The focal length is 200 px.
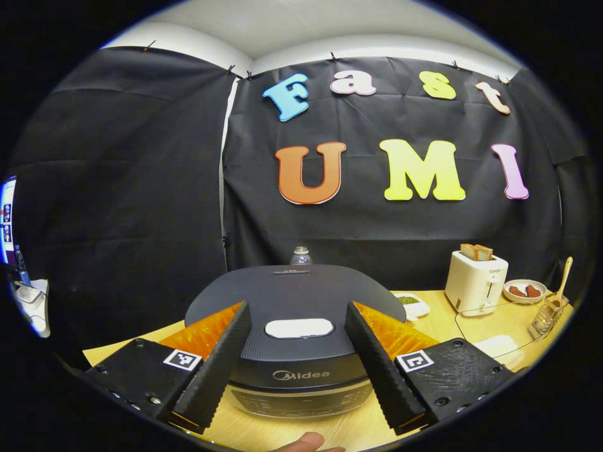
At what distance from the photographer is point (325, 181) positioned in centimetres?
82.1

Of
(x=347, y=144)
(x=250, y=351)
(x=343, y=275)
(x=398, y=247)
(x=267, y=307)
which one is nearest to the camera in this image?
(x=250, y=351)

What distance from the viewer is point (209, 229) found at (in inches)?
34.87

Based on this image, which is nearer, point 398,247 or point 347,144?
point 398,247

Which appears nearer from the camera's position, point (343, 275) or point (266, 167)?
point (343, 275)

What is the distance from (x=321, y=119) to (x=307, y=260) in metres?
0.745

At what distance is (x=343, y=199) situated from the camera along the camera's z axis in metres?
0.795

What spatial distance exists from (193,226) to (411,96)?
4.150 feet

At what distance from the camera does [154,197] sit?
0.682 m

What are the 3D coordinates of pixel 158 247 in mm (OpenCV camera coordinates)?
(-612, 102, 696)

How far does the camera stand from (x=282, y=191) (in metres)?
0.873

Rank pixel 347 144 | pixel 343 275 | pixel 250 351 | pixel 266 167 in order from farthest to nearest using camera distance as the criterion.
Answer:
pixel 266 167 → pixel 347 144 → pixel 343 275 → pixel 250 351

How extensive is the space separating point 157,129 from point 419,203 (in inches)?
47.23

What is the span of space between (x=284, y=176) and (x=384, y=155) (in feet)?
1.467

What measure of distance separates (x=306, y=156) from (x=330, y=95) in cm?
41.7

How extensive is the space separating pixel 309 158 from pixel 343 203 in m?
0.277

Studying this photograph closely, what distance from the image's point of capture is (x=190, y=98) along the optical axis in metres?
0.727

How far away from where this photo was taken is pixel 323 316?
5.79 inches

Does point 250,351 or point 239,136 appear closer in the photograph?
point 250,351

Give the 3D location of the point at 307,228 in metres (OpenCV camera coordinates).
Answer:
(0.025, 0.013, 0.836)

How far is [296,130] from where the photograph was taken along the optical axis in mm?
867

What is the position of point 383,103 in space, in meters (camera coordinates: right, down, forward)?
(0.382, -0.666, 0.725)

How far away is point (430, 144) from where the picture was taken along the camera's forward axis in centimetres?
66.9
